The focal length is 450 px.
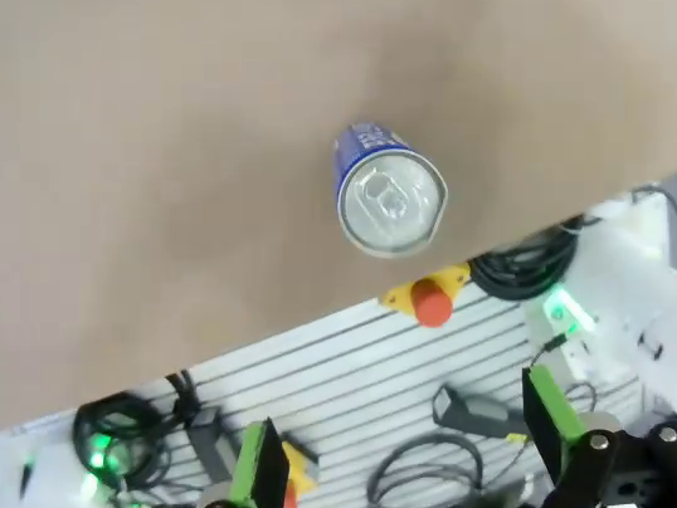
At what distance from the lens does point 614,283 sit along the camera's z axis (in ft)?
1.499

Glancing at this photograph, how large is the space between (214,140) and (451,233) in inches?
7.96

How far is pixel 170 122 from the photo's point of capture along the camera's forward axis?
31.8cm

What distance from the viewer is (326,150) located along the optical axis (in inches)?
13.13

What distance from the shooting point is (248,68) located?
0.307 meters

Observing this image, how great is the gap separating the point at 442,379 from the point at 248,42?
478 mm

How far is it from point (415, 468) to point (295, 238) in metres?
0.484

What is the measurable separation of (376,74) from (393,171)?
0.140 meters

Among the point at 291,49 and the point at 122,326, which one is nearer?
the point at 291,49

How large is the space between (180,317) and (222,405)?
0.844ft

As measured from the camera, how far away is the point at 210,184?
1.111 feet

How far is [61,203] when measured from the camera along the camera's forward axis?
0.334 metres

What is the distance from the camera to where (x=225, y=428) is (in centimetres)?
60.1

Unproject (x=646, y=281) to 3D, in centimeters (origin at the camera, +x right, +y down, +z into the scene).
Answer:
(34.5, 2.9, 42.9)

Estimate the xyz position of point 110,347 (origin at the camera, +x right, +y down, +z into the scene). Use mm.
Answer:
(-219, 87, 391)

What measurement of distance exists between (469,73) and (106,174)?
0.294 meters

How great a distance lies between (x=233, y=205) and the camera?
0.346 meters

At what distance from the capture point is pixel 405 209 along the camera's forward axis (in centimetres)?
21.5

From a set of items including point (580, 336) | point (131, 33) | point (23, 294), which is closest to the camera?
point (131, 33)

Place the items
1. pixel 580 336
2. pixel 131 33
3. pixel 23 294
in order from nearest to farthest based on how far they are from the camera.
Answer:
pixel 131 33 → pixel 23 294 → pixel 580 336

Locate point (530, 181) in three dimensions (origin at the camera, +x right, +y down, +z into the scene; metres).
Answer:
(0.159, -0.061, 0.352)

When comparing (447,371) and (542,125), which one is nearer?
(542,125)

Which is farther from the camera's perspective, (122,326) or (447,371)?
(447,371)
